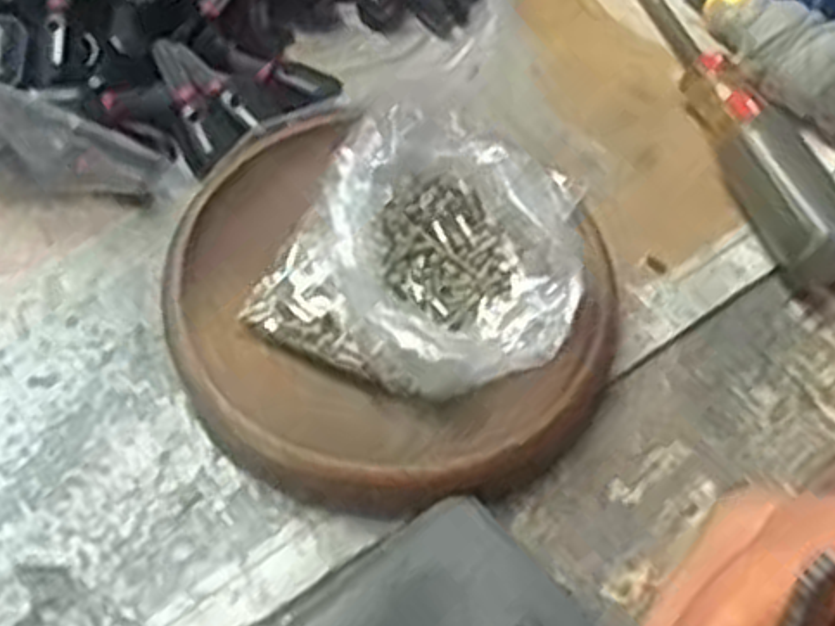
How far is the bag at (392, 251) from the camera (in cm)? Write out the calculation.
Endpoints: (304, 213), (564, 343)
Real size ≈ 7.5 cm
Apparent size = sqrt((564 - 304)^2 + (343 - 213)^2) = 291 px
Focal length ≈ 1280 px
Depth = focal length * real size / apparent size = 1280 * 7.5 / 291 = 33.0 cm
